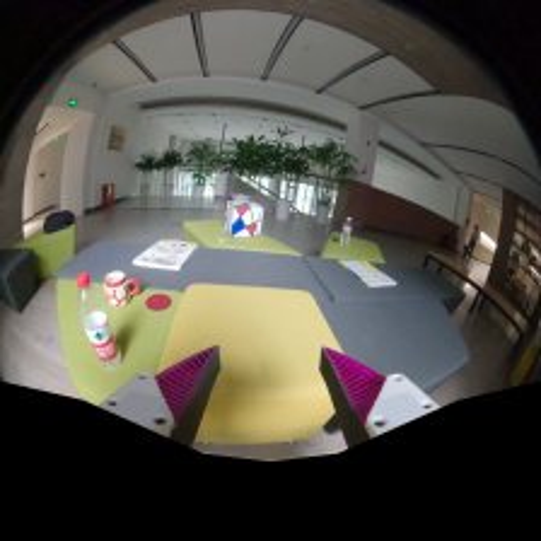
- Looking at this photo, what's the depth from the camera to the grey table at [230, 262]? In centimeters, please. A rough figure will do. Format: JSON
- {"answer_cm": 101}
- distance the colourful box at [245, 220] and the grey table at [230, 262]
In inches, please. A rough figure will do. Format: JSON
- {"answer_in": 17}
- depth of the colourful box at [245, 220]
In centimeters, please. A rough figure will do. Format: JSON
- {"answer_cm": 135}
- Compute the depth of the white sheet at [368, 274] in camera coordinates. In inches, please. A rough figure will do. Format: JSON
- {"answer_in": 44}
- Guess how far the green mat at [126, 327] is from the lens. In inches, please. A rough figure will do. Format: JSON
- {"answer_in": 19}
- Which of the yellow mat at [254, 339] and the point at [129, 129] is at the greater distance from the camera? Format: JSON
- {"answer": "point at [129, 129]"}
